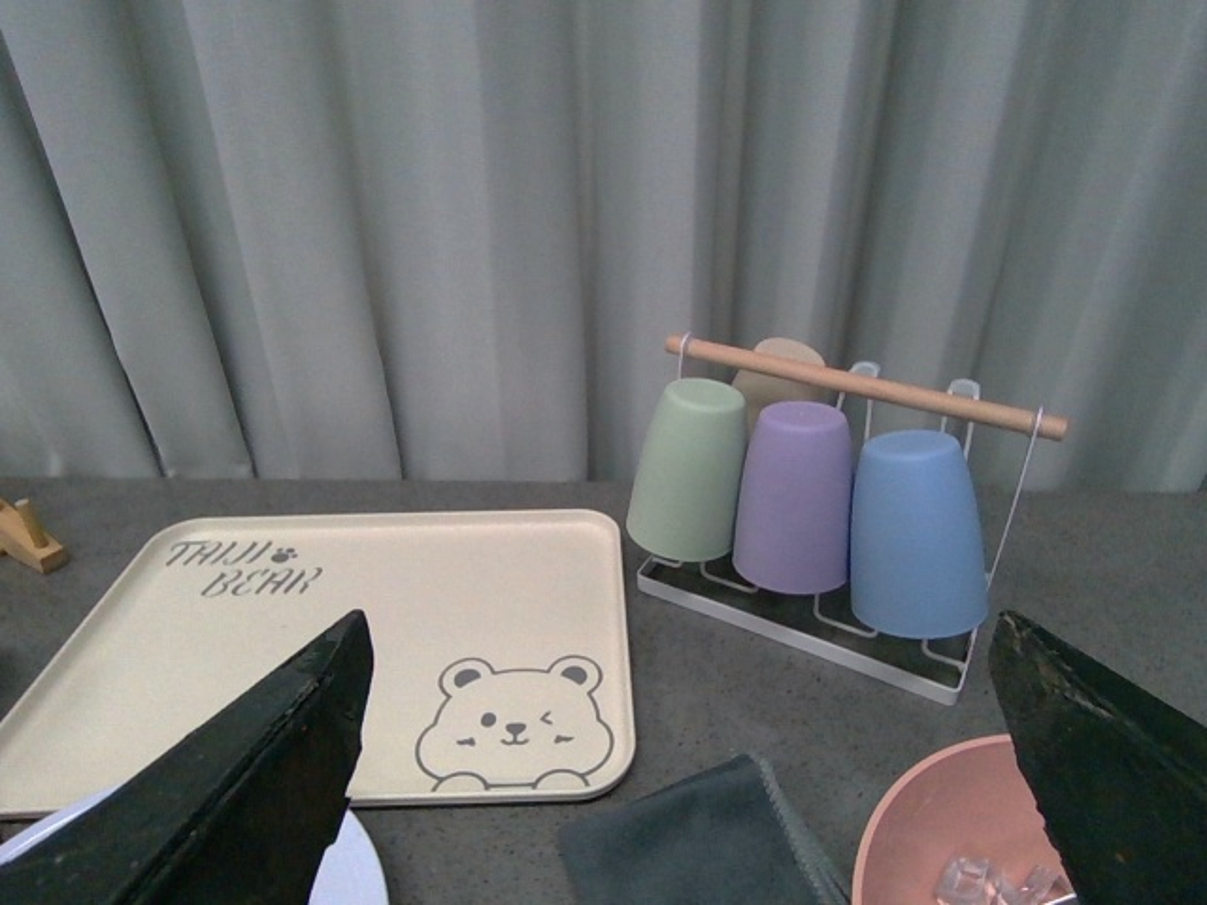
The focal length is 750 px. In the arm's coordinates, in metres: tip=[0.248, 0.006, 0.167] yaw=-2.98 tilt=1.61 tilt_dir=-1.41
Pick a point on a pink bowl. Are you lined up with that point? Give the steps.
Pink bowl: at (957, 800)
Going straight down, the gripper lands: below the image
Gap right in the image ≈ 0.137 m
Gap up in the image ≈ 0.139 m
Image right, in the arm's axes = (cos(yaw), sin(yaw)) = (cos(-2.98), sin(-2.98)) = (-0.987, -0.161)
Image up, in the arm's axes = (-sin(yaw), cos(yaw)) = (0.161, -0.987)
Move = gap right × image right + gap up × image up = 0.137 × (-0.987, -0.161) + 0.139 × (0.161, -0.987) = (-0.113, -0.159) m
New position = tip + move = (0.248, 0.006) + (-0.113, -0.159) = (0.135, -0.153) m
Length of the move = √((-0.113)² + (-0.159)²) = 0.195 m
Lined up (within 0.02 m)? 0.195 ≥ 0.02, so no
